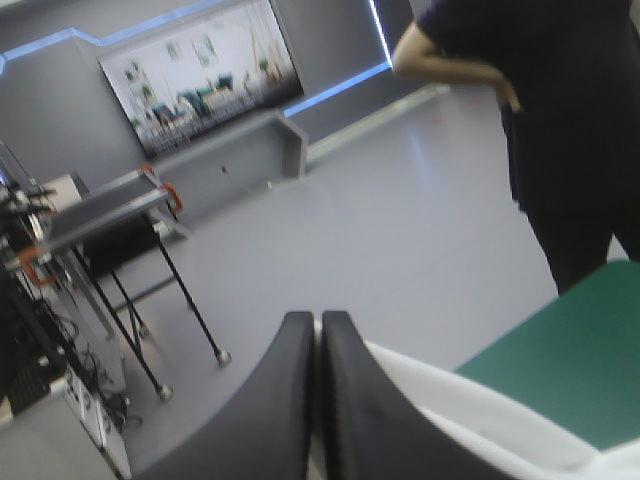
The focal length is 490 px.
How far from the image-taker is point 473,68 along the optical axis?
103.5cm

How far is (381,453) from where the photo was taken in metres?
0.063

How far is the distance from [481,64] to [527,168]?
250 millimetres

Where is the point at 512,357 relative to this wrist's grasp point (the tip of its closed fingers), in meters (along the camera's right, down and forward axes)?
(0.355, 0.227, 0.785)

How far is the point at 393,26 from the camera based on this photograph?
4526mm

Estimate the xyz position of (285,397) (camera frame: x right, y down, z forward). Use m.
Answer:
(-0.005, 0.029, 0.079)

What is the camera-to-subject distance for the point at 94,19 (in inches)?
140.93

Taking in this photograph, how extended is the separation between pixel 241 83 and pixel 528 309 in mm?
2806

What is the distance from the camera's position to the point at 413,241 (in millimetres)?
3068

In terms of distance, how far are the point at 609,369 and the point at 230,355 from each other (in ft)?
7.169

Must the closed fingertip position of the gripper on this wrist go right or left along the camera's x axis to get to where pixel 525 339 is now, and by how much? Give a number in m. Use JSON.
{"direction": "right", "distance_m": 0.391}

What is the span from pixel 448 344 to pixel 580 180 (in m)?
1.289

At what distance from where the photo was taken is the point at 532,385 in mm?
834

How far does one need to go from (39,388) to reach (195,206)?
2684 millimetres

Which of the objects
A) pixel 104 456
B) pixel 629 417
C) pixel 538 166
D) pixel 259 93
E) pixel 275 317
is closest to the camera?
pixel 629 417

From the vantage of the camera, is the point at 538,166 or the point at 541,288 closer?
the point at 538,166

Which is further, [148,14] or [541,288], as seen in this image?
[148,14]

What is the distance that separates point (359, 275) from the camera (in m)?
2.955

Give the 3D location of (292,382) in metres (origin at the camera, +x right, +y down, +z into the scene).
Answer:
(-0.004, 0.028, 0.084)

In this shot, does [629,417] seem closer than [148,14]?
Yes

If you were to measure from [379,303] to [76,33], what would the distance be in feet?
9.375

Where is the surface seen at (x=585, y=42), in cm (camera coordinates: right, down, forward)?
(49.6, -31.9, 92.0)

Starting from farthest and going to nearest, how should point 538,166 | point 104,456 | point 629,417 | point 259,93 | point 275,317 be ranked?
point 259,93 > point 275,317 > point 104,456 > point 538,166 > point 629,417

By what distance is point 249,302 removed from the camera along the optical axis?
3147mm

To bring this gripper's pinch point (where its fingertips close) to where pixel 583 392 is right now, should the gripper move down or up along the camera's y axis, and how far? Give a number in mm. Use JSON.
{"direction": "down", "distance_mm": 247}

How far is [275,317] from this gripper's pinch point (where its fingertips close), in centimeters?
285.1

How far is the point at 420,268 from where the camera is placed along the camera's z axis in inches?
109.65
